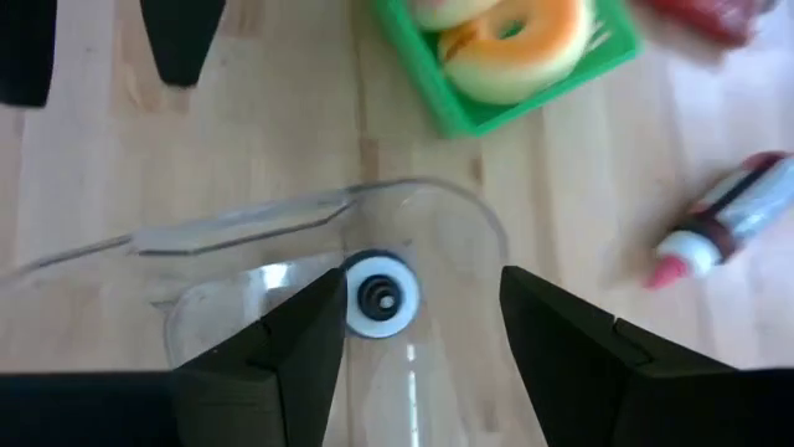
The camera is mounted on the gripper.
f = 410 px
Is the bottle at 751,198 on the left or right of the gripper as seen in the photo? Answer in JSON. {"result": "right"}
The doughnut at 514,50: how far in front of the fingers, along the direction the hand points, in meters? Answer in JSON. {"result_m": 0.137}
Does the direction the gripper faces take it within 0.04 m of the doughnut at 514,50? Answer in JSON. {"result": false}
To have my jaws aim straight at the green basket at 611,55, which way in my camera view: up or down? Answer in JSON. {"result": "up"}
Could you work out how far sideways the hand needs to shift to line up with the green basket, in meters? Answer in JSON. Count left as positive. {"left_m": -0.105}
